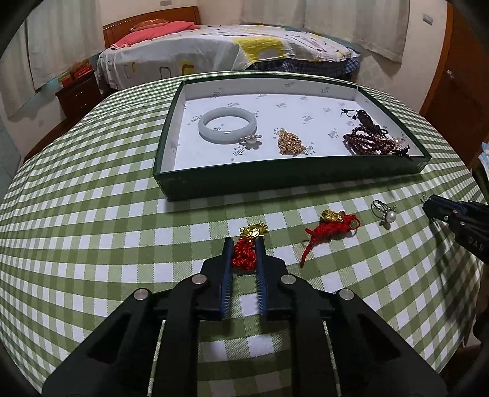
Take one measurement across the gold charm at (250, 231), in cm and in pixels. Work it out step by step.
Physical size ≈ 2.0 cm
Endpoints: (241, 235), (267, 227)
Size in the image = √((267 - 241)² + (235 - 227)²) = 27 px
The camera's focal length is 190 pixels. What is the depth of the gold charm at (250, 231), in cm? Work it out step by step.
Distance = focal length × physical size / size in the image = 190 × 2.0 / 27 = 14.1 cm
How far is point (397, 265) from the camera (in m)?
0.116
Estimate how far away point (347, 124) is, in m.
0.238
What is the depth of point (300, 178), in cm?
15.5
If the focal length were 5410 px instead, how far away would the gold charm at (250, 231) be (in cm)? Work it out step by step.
Distance = focal length × physical size / size in the image = 5410 × 2.0 / 27 = 400.7 cm
